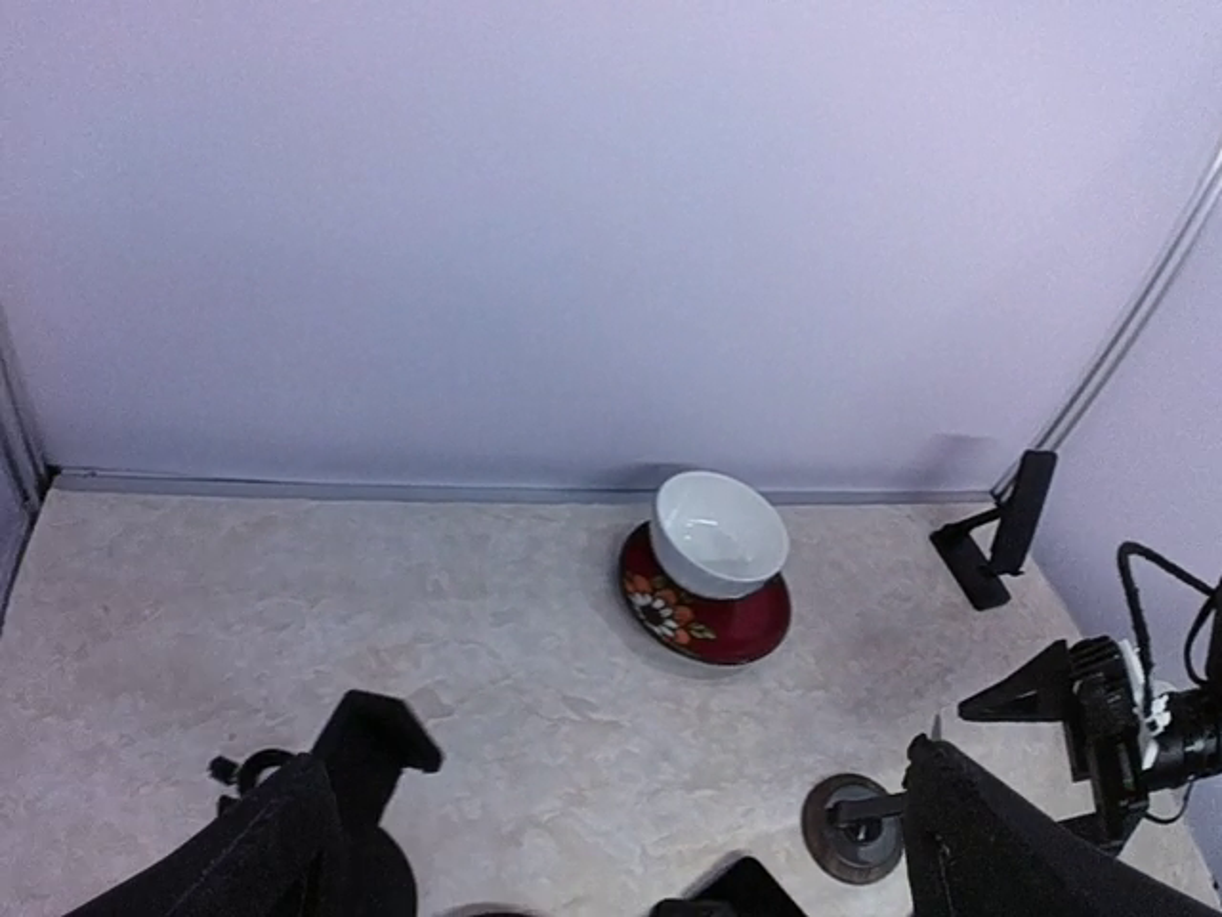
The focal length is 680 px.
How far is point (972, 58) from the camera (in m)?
0.421
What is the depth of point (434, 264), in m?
0.457
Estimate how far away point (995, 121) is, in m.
0.468
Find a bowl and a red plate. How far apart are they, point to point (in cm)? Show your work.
Bowl: at (718, 539), depth: about 58.2 cm
Red plate: at (736, 631), depth: about 55.0 cm
Difference in the image plane: about 7.6 cm
Depth difference = 58.2 - 55.0 = 3.2 cm
Distance = sqrt(difference in the image plane^2 + depth difference^2) = sqrt(7.6^2 + 3.2^2) = 8.2 cm
